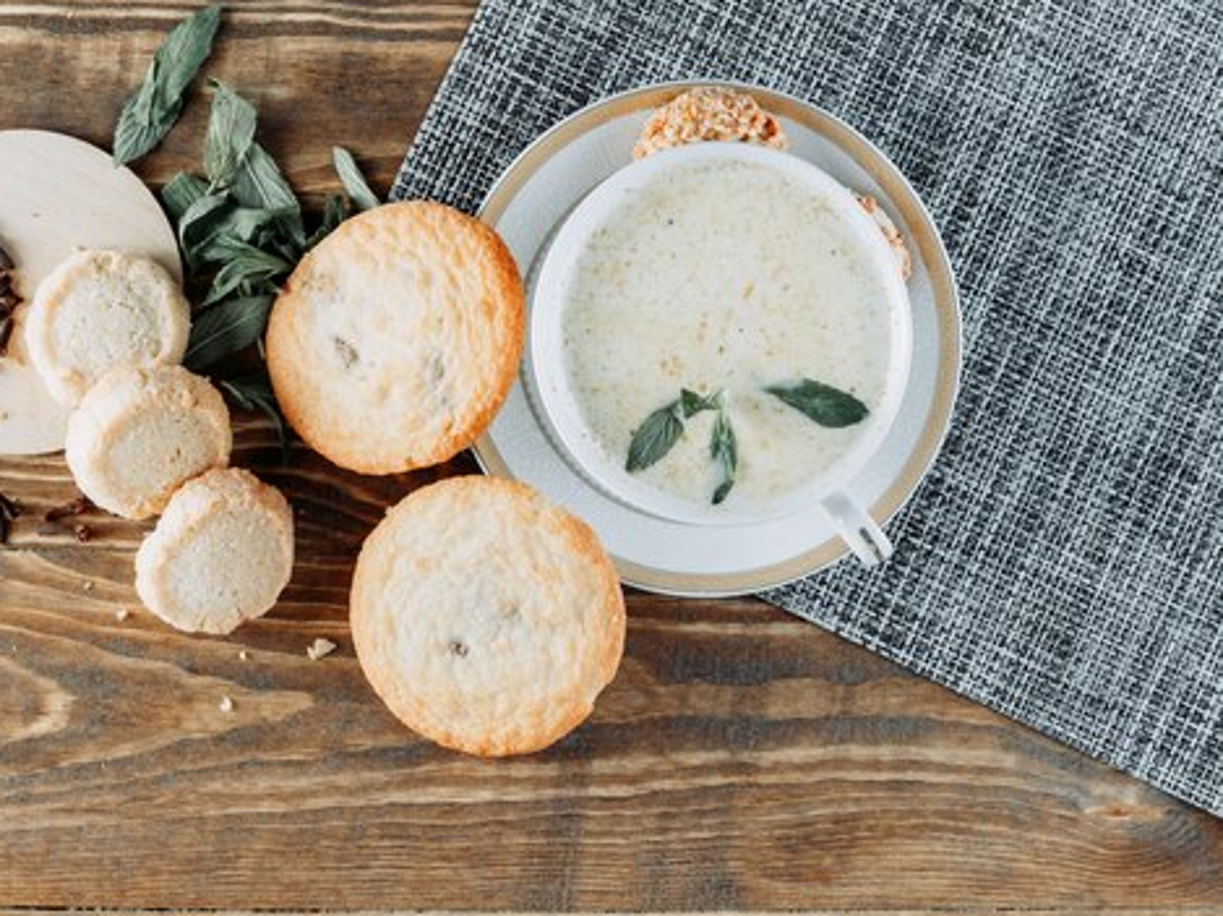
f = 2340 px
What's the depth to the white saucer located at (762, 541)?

689 mm

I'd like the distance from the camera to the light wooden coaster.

719 mm

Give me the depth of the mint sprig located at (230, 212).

716 mm

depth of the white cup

652 mm

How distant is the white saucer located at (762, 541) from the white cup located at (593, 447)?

70 mm

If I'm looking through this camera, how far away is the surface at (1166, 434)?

718 mm

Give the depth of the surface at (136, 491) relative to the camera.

693 mm

